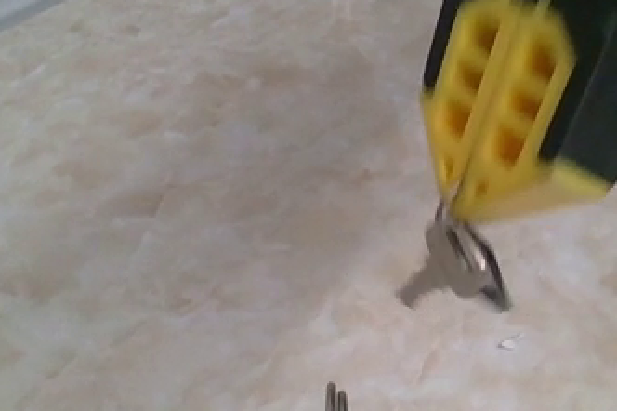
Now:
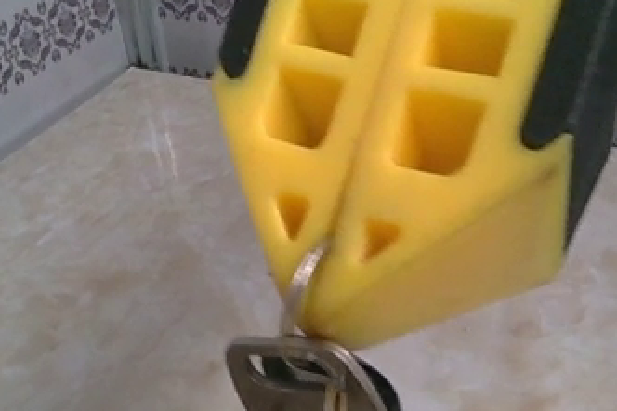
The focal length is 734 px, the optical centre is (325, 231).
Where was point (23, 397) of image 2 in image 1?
[181, 161]
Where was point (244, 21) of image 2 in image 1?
moved
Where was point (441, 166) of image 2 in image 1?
moved
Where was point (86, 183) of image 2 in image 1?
out of view
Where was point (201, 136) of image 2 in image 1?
out of view
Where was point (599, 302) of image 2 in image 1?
out of view
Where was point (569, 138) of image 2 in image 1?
moved
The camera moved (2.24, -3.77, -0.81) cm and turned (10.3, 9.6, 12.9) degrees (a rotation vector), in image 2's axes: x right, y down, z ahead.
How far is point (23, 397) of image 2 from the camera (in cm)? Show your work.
Same point in image 1: (181, 161)
Lens distortion: small
Corrected for the turn = (181, 161) rotated by (-10.3, -9.6, -12.9) degrees = (50, 342)
Shift in y = 342 - 397 = -55 px
Pixels from centre = 342 - 231 = 111 px
Depth = (focal length × move down - pixels from centre × move ahead) / shift = (734 × (-3.77) - 111 × (-0.81)) / (-55) = (-2767.18 - (-89.91)) / (-55) = -2677.27 / (-55) = 48.7 cm
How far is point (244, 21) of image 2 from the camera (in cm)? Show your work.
Same point in image 1: it moved, so can't triangulate
Estimated depth ≈ 10.4 cm
